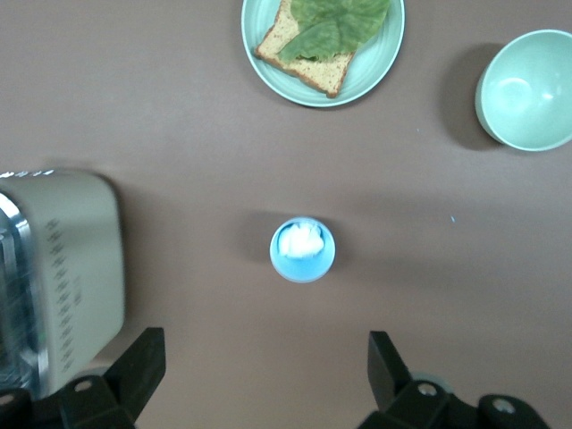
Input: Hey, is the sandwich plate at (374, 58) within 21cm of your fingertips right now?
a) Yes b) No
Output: b
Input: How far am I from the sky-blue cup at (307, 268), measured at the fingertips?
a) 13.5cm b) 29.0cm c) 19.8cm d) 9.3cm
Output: b
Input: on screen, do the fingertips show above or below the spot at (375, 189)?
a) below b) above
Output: a
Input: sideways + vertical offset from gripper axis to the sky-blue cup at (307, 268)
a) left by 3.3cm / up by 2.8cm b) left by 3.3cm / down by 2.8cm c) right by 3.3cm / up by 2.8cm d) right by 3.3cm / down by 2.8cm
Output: d
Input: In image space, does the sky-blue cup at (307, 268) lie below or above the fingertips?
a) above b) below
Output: a
